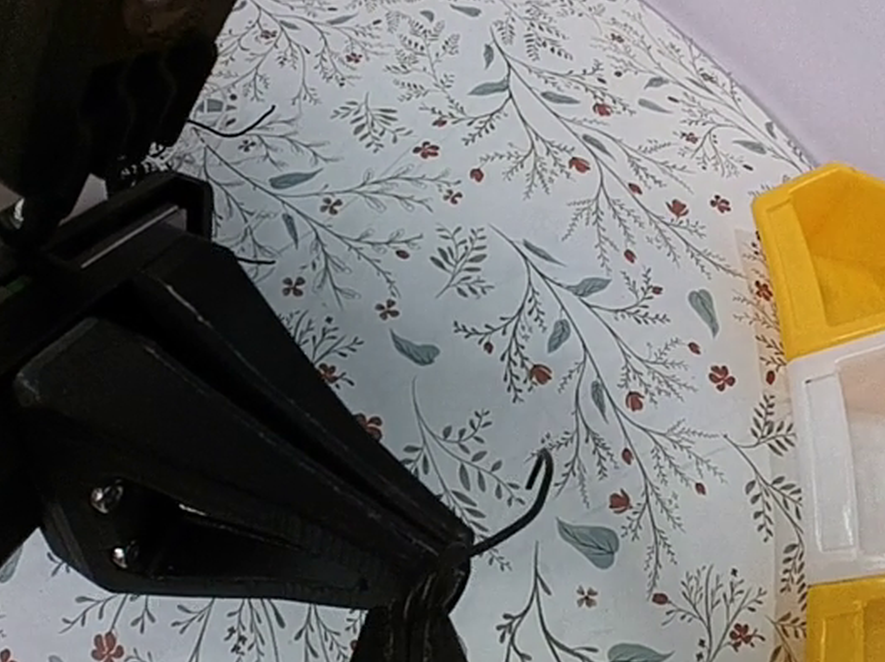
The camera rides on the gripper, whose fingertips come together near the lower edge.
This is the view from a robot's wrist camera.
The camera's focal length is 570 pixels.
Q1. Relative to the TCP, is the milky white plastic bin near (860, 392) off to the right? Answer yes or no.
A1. Yes

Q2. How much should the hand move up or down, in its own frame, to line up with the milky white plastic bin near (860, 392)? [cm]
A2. Down 4.8 cm

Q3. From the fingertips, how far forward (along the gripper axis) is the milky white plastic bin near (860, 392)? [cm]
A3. 15.1 cm

